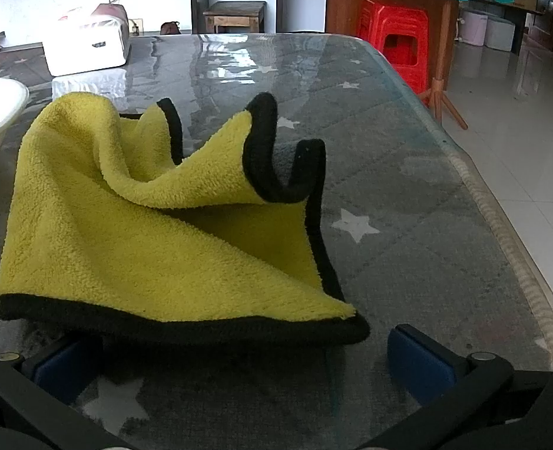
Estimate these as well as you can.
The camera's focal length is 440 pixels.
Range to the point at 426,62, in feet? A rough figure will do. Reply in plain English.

The camera sees the point at 426,62 at a depth of 7 feet.

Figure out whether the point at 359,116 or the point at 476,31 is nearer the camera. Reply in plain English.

Of the point at 476,31 and the point at 359,116, the one in front from the camera's view is the point at 359,116.

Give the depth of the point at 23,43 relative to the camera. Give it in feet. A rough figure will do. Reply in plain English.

The distance from the camera to the point at 23,43 is 7 feet.

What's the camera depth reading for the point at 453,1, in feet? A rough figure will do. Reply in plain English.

Relative to the camera, the point at 453,1 sits at a depth of 5 feet.

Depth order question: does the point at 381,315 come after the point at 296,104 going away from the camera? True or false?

False.

